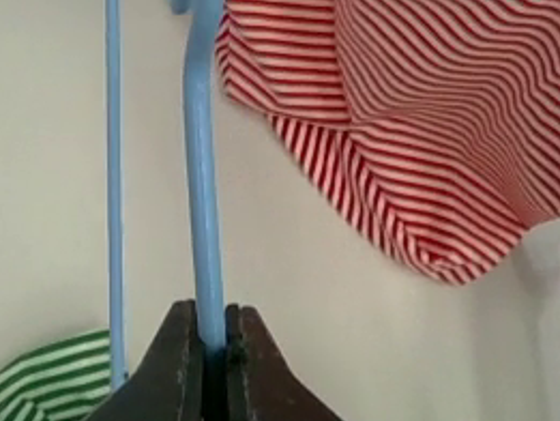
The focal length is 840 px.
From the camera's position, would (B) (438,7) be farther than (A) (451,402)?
No

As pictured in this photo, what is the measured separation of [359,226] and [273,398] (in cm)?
55.2

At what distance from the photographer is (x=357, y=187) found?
2.092 feet

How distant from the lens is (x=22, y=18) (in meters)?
0.650

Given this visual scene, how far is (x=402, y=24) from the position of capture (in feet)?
1.703

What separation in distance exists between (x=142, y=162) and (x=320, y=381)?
0.206 metres

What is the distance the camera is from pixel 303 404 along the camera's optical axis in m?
0.096

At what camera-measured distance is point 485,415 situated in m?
0.607

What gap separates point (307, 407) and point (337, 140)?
55.9cm

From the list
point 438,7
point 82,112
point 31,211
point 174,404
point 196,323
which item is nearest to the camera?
point 174,404

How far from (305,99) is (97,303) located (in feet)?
0.711

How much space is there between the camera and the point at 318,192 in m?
0.652

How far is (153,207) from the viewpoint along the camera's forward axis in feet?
1.997

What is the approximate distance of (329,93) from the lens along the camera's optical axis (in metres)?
0.629

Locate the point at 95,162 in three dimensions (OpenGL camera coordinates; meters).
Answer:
(-0.136, 0.036, -0.612)

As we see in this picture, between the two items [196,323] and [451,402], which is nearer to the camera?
[196,323]

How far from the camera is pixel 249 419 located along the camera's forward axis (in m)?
0.091

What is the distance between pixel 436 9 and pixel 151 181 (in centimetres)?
24.4

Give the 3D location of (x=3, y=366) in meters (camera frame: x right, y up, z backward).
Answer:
(-0.179, -0.100, -0.530)

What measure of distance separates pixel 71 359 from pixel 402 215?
0.261 m

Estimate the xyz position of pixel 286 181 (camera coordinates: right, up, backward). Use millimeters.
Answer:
(4, 22, -650)

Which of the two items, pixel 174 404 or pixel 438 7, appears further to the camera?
pixel 438 7

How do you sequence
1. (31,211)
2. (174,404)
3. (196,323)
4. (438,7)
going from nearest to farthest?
1. (174,404)
2. (196,323)
3. (438,7)
4. (31,211)
